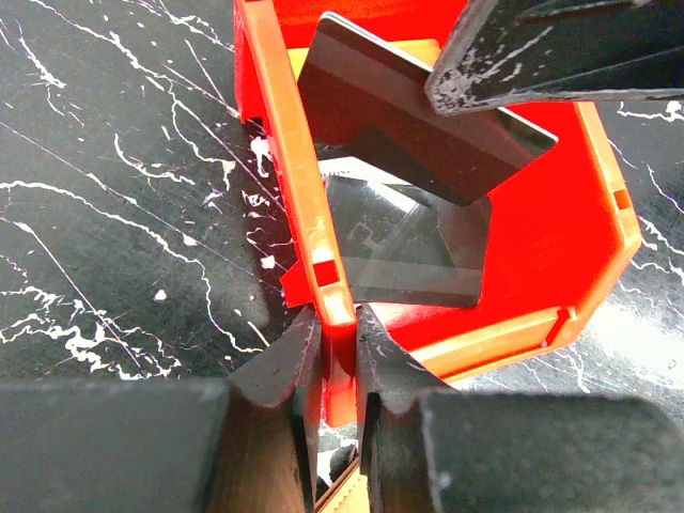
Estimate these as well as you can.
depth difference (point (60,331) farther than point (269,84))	1.8 inches.
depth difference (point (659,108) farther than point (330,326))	6.0 inches.
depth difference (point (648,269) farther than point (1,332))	3.3 inches.
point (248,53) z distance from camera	6.2 inches.
